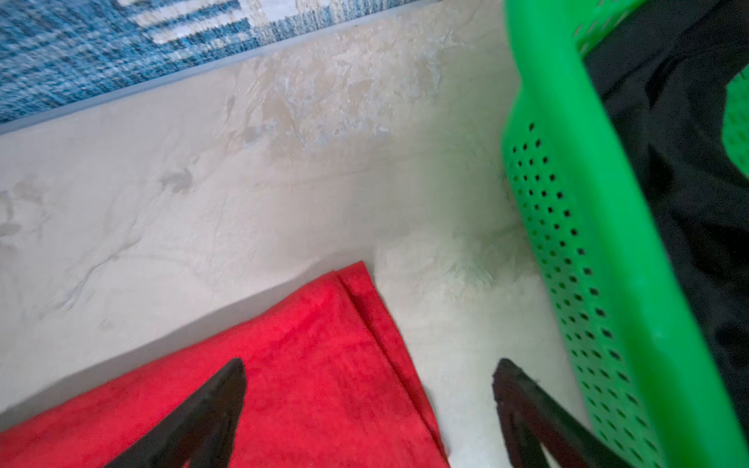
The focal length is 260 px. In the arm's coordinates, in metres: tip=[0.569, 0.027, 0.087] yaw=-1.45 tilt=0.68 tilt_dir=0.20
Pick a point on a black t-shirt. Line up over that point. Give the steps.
Black t-shirt: at (681, 162)
Going straight down, the gripper lands at: (374, 348)
Error right in the image ≈ 0.123 m
Error up in the image ≈ 0.076 m
Image right, in the arm's axes = (cos(yaw), sin(yaw)) = (cos(-1.45), sin(-1.45)) = (0.121, -0.993)
Image up, in the arm's axes = (-sin(yaw), cos(yaw)) = (0.993, 0.121)
Move = error right × image right + error up × image up = 0.123 × (0.121, -0.993) + 0.076 × (0.993, 0.121) = (0.090, -0.113) m
Goal = tip + move = (0.569, 0.027) + (0.090, -0.113) = (0.659, -0.086) m
Distance to move = √(0.090² + (-0.113)²) = 0.144 m
Lined up to begin with (within 0.02 m)? 0.144 ≥ 0.02, so no
